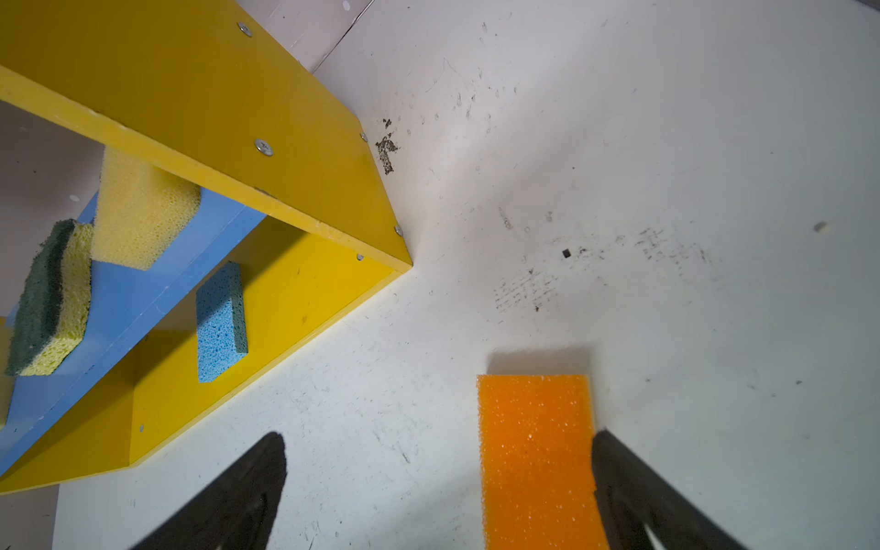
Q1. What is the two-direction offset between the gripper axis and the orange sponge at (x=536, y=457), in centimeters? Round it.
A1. Go 6 cm to the right and 8 cm down.

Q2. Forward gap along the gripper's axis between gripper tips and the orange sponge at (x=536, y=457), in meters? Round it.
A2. 0.05 m from the fingertips.

